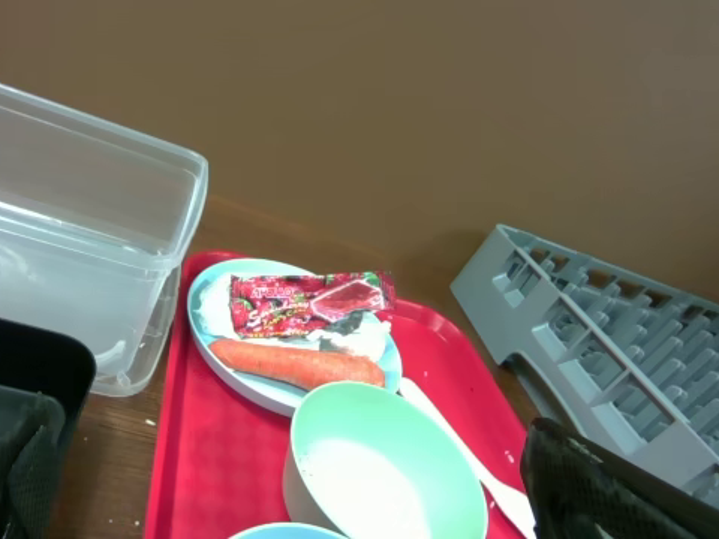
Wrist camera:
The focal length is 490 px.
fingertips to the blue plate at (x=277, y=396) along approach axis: 20.1 cm
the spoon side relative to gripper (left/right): right
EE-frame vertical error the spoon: down: 22.4 cm
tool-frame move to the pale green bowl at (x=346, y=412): right: 3.8 cm, then down: 15.2 cm, then forward: 17.6 cm
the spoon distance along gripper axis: 16.6 cm
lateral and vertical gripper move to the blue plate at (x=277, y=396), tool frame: left: 0.9 cm, then down: 16.0 cm
